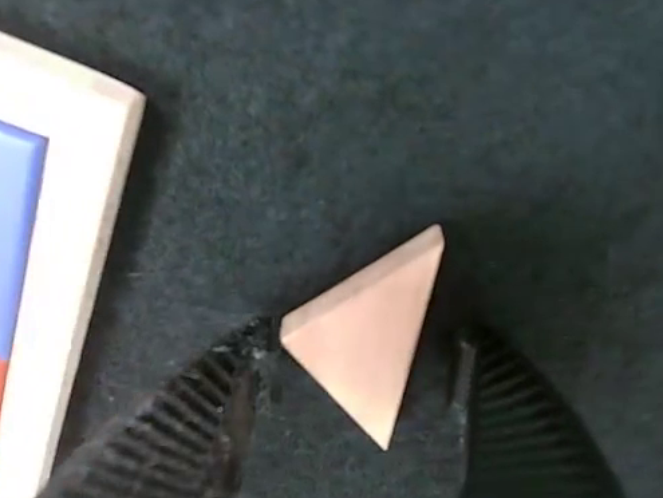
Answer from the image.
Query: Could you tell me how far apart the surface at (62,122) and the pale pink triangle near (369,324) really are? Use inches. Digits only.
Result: 2.5
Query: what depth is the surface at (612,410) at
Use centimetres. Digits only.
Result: 12.6
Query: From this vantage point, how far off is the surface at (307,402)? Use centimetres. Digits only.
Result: 13.0
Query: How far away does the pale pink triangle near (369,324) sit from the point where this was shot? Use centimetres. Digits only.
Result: 11.4
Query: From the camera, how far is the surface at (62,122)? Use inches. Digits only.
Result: 3.8
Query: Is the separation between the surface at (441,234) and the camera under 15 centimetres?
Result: Yes.
